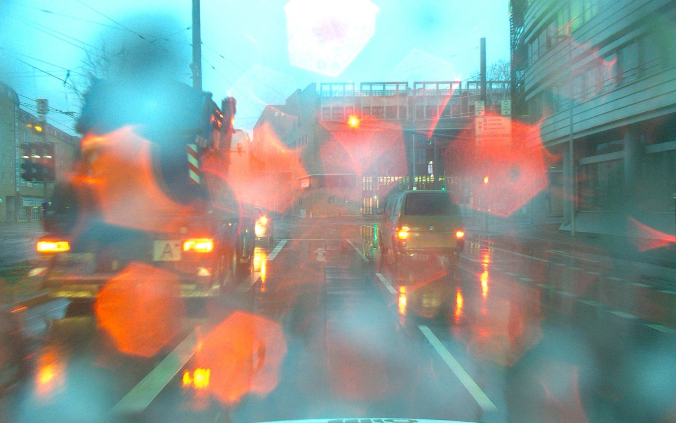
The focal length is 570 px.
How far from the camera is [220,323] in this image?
7.89 meters

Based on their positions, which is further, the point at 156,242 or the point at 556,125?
the point at 556,125

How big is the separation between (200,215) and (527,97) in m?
29.7

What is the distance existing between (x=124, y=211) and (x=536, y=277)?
1189 inches

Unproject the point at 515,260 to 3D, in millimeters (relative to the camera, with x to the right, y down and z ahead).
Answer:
(10657, 3095, 35113)

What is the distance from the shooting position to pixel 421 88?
117ft

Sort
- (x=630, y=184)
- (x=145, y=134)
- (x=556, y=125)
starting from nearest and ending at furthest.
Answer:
(x=145, y=134) < (x=630, y=184) < (x=556, y=125)

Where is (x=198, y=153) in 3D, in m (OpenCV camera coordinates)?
(-2.28, -0.82, 8.92)

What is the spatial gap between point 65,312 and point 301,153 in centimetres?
417

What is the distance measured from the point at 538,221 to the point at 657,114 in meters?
18.5

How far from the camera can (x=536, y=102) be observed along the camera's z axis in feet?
114

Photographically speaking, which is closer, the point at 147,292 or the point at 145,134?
the point at 147,292

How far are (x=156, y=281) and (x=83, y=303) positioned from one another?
111cm

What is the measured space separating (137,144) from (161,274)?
2034 millimetres

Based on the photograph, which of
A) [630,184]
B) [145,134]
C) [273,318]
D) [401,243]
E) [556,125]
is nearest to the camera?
[273,318]

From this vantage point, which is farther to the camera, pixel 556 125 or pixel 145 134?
pixel 556 125

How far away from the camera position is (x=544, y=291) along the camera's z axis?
34488mm

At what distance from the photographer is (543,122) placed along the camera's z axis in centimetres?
3466

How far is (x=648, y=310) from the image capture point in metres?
8.66

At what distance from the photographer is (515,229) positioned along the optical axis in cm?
3525

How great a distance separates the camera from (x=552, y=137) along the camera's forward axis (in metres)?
34.5

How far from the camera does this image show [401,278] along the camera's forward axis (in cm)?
1442

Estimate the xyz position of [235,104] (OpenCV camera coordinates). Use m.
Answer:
(-1.73, -1.59, 9.12)
